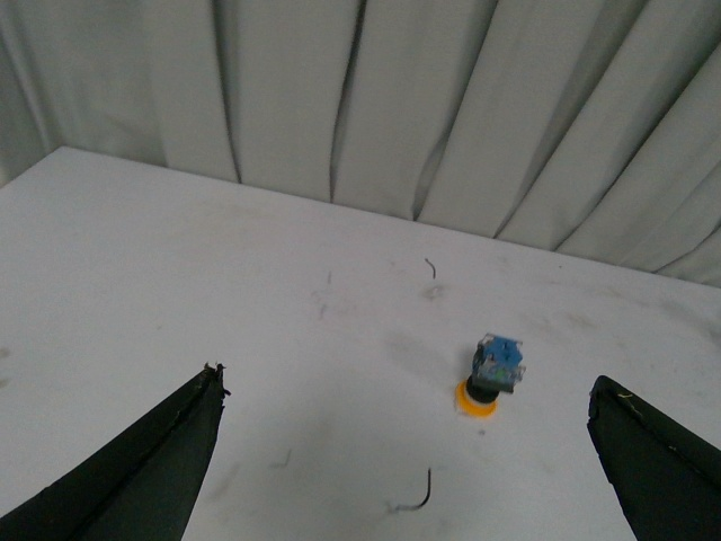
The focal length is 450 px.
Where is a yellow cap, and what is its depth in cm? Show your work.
Position in the image: (466, 405)
Edges: (455, 390), (491, 414)
Apparent size = sqrt((491 - 455)^2 + (414 - 390)^2) = 43 px
Physical size ≈ 3.6 cm
Depth = focal length * physical size / apparent size = 450 * 3.6 / 43 = 37.7 cm
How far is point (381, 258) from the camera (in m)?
0.537
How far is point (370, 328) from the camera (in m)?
0.456
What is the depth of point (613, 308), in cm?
54.3
